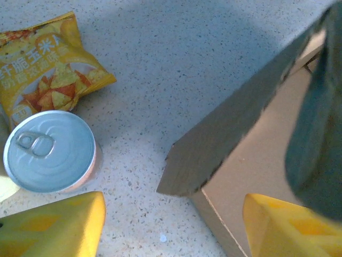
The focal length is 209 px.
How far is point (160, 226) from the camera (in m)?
0.234
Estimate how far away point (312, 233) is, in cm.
6.9
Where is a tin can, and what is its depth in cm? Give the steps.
Pixel: (51, 151)
Edges: (3, 151), (95, 151)
Apparent size = 95 - 3 = 92 px
Actual size ≈ 7.6 cm
Distance = focal length × actual size / apparent size = 209 × 7.6 / 92 = 17.3 cm
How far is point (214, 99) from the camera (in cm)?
29.8
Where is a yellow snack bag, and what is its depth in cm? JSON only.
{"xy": [48, 69], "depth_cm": 23.7}
